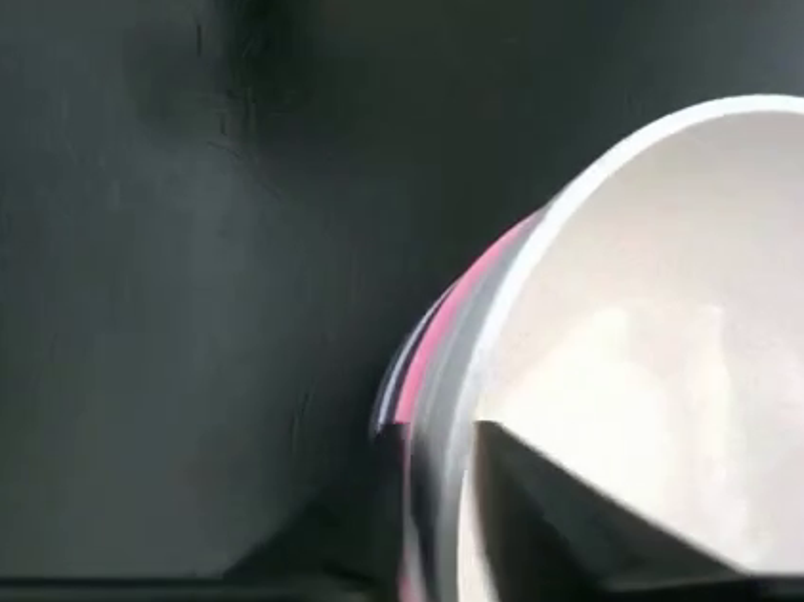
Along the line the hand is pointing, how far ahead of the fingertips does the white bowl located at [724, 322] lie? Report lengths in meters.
about 0.063 metres
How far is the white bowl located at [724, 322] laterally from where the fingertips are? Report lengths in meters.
0.082 metres right
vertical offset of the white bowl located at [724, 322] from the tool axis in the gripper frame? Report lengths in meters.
0.004 metres up
